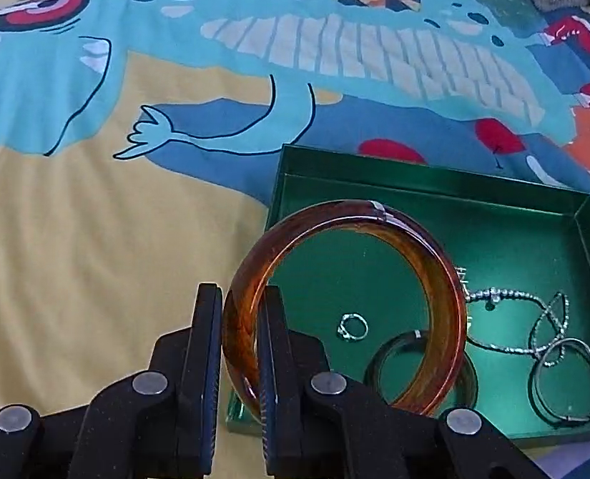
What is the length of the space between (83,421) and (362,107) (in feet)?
1.376

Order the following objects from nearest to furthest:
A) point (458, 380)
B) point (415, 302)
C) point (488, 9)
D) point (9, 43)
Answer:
point (458, 380) → point (415, 302) → point (9, 43) → point (488, 9)

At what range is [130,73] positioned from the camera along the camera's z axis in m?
0.457

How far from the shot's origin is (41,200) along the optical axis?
0.326 meters

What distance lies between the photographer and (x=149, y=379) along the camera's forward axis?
0.076 meters

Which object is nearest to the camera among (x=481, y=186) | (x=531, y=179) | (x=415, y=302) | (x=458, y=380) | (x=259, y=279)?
(x=259, y=279)

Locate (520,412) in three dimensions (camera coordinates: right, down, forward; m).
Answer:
(0.156, 0.121, 0.258)

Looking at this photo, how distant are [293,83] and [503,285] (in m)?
0.300

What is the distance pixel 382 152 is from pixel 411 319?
167 millimetres

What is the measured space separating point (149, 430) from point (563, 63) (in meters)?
0.700

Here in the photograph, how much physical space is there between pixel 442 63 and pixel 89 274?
0.473m

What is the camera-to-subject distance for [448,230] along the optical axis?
35.0cm

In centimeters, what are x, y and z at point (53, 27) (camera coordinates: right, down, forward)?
(-36.5, -31.8, 54.0)

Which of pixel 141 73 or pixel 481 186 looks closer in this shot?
pixel 481 186

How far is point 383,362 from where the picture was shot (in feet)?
0.894

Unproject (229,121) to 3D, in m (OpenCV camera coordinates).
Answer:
(-0.063, -0.114, 0.413)

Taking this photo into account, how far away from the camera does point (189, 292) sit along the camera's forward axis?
0.295m

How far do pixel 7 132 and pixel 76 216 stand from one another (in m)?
0.158

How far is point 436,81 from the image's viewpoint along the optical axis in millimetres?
475

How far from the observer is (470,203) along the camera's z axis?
36.9 centimetres

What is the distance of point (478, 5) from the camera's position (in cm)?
68.7

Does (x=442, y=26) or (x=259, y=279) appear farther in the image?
(x=442, y=26)
